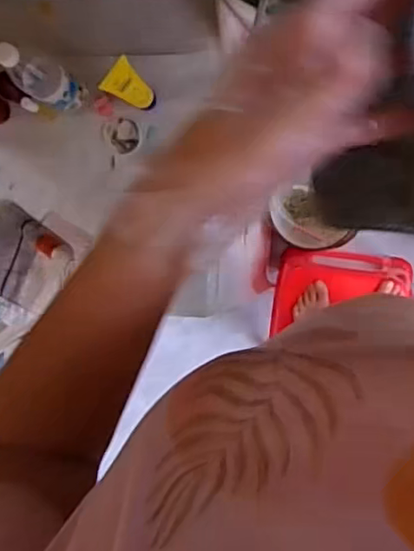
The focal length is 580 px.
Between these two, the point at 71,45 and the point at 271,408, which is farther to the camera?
the point at 71,45

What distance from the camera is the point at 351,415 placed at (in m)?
0.235

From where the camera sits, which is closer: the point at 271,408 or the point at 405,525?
the point at 405,525

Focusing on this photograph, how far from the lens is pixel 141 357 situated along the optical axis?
34.6 centimetres

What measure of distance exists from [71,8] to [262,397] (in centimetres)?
103.2

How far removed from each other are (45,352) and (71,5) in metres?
0.935

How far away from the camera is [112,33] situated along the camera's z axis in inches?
44.53

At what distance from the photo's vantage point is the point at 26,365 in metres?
0.334

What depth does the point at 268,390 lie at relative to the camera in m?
0.248

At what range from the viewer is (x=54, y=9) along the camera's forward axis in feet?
3.521

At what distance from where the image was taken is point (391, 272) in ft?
4.768

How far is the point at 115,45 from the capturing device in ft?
3.744

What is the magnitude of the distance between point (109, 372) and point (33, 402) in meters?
0.044

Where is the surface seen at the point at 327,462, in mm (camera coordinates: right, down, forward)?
(47, 73, 223)

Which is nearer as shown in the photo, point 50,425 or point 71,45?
point 50,425

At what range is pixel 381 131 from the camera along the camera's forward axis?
11.14 inches

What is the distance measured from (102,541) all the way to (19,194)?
1.013 m

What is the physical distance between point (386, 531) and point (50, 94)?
93.9 cm

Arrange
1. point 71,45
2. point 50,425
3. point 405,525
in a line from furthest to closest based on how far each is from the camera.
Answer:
point 71,45
point 50,425
point 405,525

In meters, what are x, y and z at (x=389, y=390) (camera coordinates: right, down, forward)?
(0.077, 0.049, 0.240)

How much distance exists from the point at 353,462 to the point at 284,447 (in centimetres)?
2.8

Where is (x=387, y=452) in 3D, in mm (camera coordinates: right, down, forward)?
(70, 69, 220)

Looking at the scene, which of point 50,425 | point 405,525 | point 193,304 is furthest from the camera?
point 193,304
